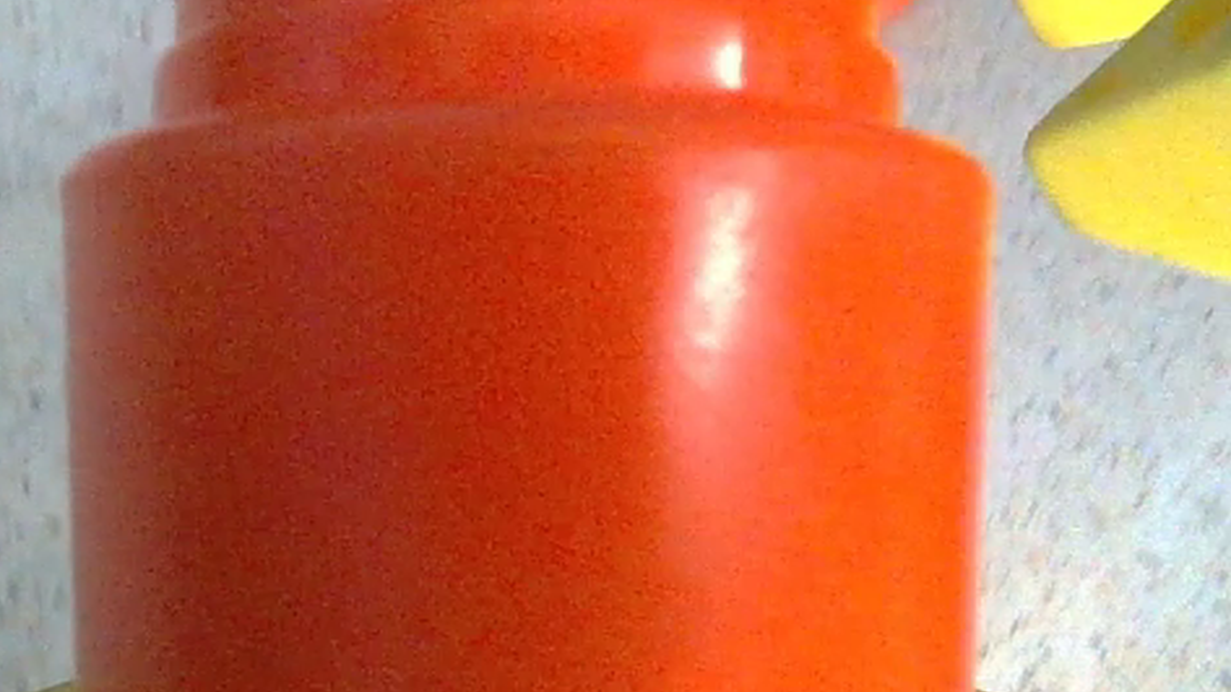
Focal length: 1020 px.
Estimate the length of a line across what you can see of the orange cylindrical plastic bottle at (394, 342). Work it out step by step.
Real span ≈ 5.1 cm
Edge pixels: (71, 342), (985, 342)
Span in pixels = 985 - 71 = 914 px
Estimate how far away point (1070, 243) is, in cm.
27.6
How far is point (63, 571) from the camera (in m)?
0.189
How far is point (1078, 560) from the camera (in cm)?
23.5
